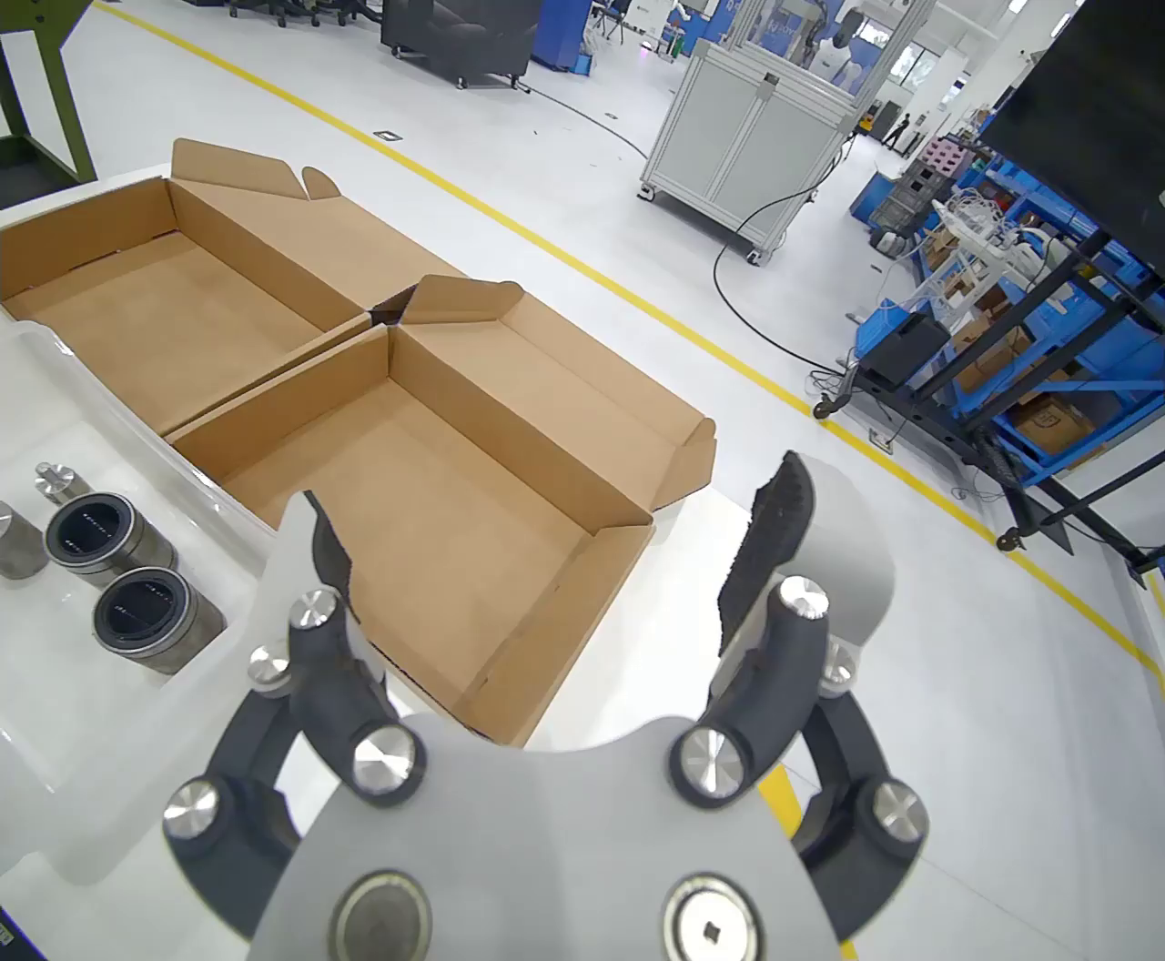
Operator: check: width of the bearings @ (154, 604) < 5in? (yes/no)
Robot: yes
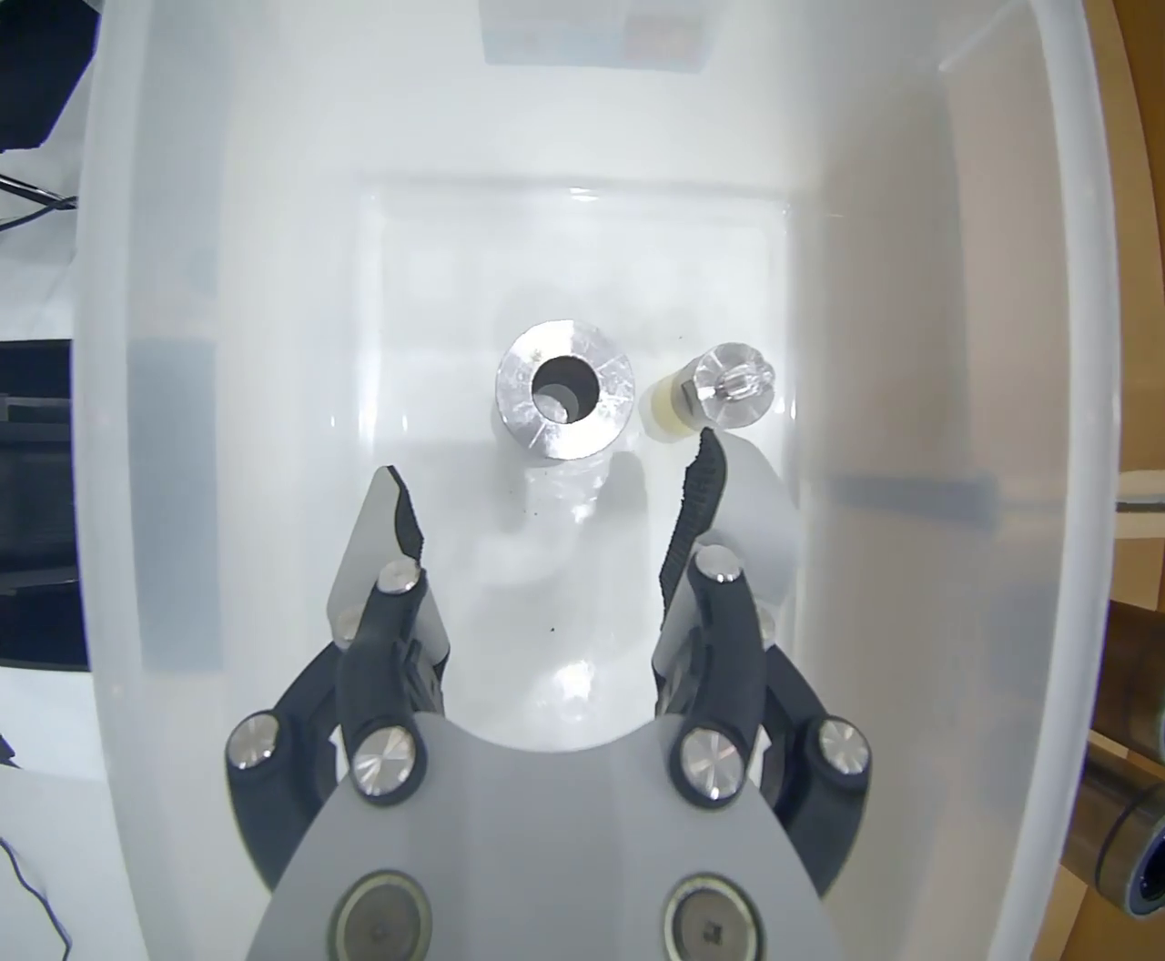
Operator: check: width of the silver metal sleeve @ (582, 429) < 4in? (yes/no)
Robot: yes
